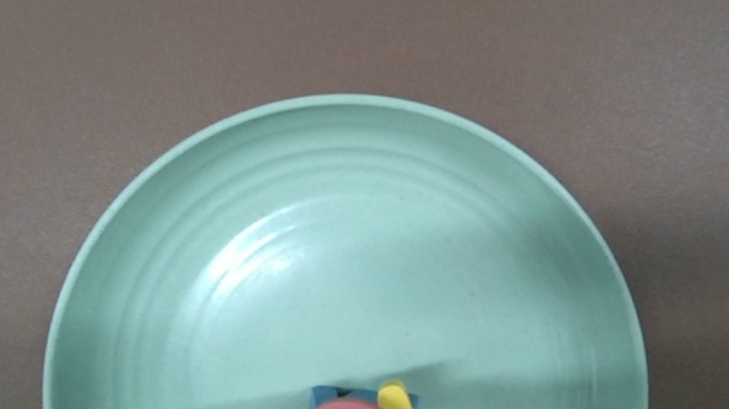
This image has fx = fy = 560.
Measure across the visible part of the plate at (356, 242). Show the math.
Actual size ≈ 18.7 cm
Opposite edges: (62, 291), (636, 316)
Size in pixels = √((636 - 62)² + (316 - 291)²) = 575 px
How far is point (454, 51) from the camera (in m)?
0.210
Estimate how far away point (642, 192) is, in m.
0.210
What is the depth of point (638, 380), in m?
0.183
